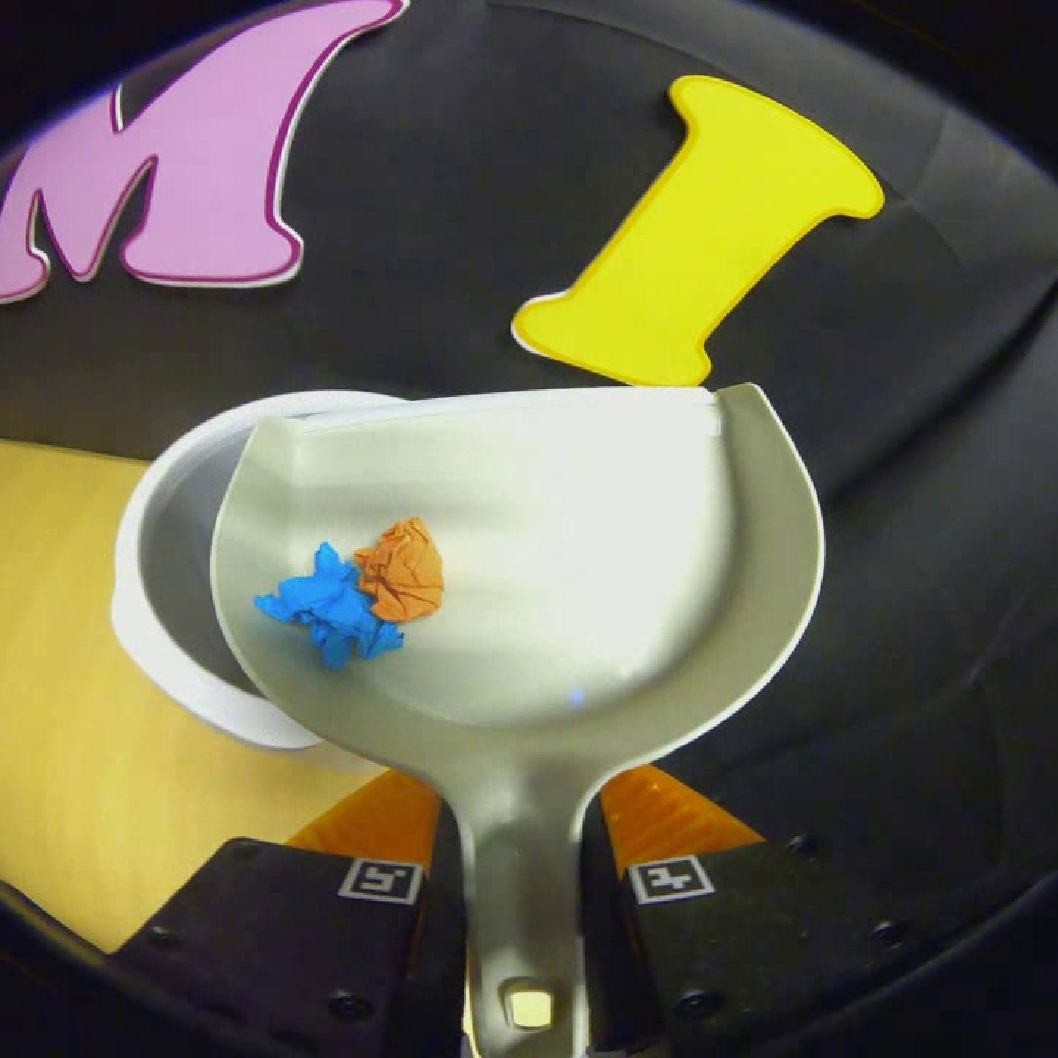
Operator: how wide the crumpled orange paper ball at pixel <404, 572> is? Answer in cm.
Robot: 3.1 cm
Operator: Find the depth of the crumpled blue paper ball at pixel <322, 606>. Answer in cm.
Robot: 15.1 cm
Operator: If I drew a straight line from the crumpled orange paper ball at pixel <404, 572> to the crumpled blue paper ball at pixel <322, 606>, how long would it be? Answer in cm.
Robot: 3.2 cm
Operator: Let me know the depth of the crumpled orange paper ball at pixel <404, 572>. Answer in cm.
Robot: 15.9 cm
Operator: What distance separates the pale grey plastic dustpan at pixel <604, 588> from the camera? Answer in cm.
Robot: 15.5 cm
